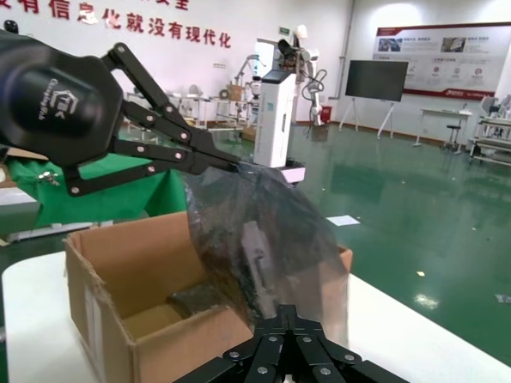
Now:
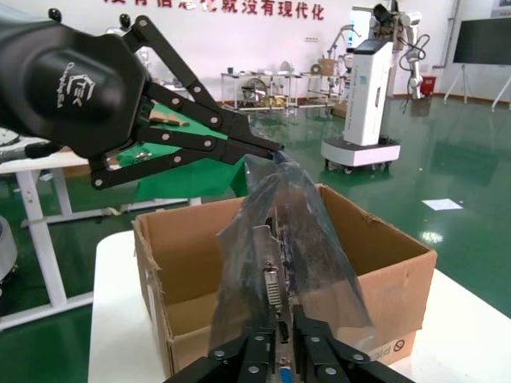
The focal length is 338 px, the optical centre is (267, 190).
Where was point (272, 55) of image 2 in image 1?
[181, 78]
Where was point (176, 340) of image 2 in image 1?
[138, 343]
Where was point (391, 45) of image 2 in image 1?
[294, 76]
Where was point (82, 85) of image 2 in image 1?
[66, 100]
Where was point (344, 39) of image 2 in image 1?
[251, 68]
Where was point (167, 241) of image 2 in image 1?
[101, 259]
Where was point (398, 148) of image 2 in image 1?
[303, 170]
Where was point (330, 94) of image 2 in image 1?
[238, 119]
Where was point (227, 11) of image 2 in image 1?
[132, 30]
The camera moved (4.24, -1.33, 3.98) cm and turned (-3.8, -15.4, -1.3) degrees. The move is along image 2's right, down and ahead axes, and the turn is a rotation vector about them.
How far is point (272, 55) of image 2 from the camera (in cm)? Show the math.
Same point in image 1: (181, 78)
Lens distortion: small
With the camera's turn undone = (181, 78) rotated by (3.8, 15.4, 1.3) degrees = (276, 55)
Shift in x = 276 - 272 = 4 px, too small to triangulate
Estimated depth ≈ 560.1 cm
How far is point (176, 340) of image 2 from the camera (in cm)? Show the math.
Same point in image 1: (138, 343)
Lens distortion: small
With the camera's turn undone = (138, 343) rotated by (3.8, 15.4, 1.3) degrees = (234, 307)
Shift in x = 234 - 176 = 58 px
Pixels from centre = 234 - 267 = -33 px
Depth = (focal length × move right - pixels from centre × move ahead) / shift = (338 × 4.24 - (-33) × 3.98) / 58 = (1433.12 - (-131.34)) / 58 = 1564.46 / 58 = 27.0 cm
